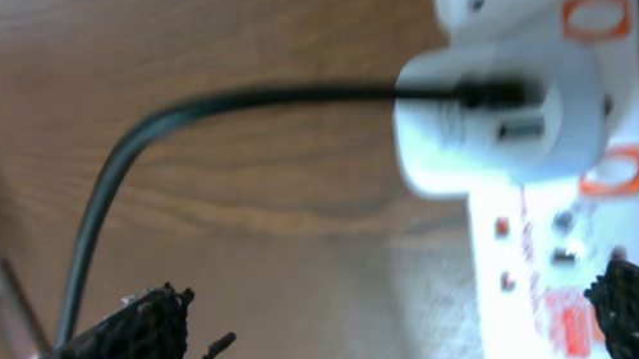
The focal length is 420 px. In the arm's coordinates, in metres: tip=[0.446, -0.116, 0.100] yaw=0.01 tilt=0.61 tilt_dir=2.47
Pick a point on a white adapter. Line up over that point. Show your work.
White adapter: pixel (465, 147)
Where the gripper would land: (479, 231)
Offset right in the picture: about 0.004 m
Offset up in the picture: about 0.036 m
Picture right, in the arm's axes = (cos(yaw), sin(yaw)) = (cos(0.01), sin(0.01)) = (1.000, 0.010)
Picture up, in the arm's axes = (-sin(yaw), cos(yaw)) = (-0.010, 1.000)
Move = offset right * picture right + offset up * picture up = 0.004 * (1.000, 0.010) + 0.036 * (-0.010, 1.000) = (0.004, 0.036) m
New position = tip + move = (0.446, -0.116) + (0.004, 0.036) = (0.450, -0.080) m
Distance to move = sqrt(0.004^2 + 0.036^2) = 0.036 m
Lined up before the move (within 0.02 m)? 0.036 >= 0.02, so no
